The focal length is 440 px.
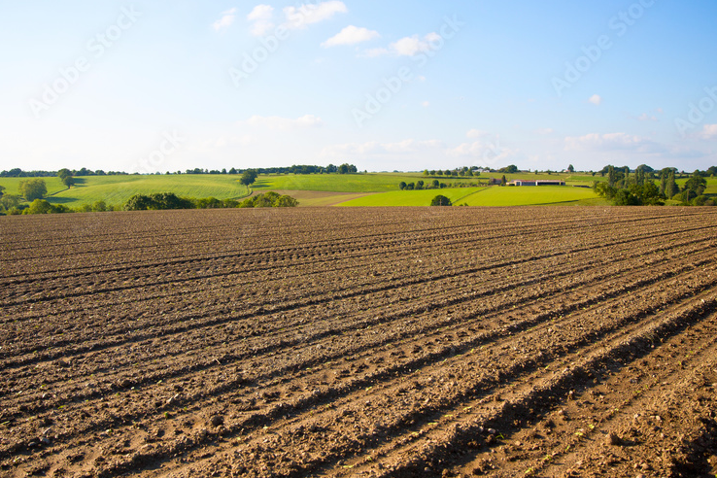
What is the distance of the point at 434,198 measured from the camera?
2672 inches

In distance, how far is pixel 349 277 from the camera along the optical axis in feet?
48.6

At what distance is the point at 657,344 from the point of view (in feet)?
28.6

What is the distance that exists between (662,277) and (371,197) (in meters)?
65.2

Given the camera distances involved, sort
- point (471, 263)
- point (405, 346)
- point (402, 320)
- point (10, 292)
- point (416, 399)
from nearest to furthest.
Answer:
1. point (416, 399)
2. point (405, 346)
3. point (402, 320)
4. point (10, 292)
5. point (471, 263)

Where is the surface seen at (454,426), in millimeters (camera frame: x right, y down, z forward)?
(1226, 2426, 5783)

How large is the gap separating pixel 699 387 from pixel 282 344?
22.6ft

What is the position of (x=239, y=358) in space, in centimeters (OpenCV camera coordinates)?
(-220, 218, 800)

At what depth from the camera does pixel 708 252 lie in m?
18.7

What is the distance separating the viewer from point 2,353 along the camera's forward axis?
8196mm

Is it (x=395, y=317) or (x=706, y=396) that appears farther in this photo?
(x=395, y=317)

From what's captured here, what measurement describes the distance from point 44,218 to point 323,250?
4040 cm

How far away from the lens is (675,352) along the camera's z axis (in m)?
8.32

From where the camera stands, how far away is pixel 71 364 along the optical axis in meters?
7.70

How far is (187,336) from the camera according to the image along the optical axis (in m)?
9.09

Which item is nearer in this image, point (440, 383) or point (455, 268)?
point (440, 383)

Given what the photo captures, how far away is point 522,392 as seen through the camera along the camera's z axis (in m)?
6.69

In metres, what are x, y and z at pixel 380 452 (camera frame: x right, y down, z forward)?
(0.25, 2.53, 5.28)

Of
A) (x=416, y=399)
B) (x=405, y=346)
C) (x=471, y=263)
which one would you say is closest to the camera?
(x=416, y=399)

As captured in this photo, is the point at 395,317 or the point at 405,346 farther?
the point at 395,317

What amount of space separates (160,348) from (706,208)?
5678 centimetres

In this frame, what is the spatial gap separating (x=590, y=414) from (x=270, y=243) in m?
19.1

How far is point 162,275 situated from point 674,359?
48.2ft
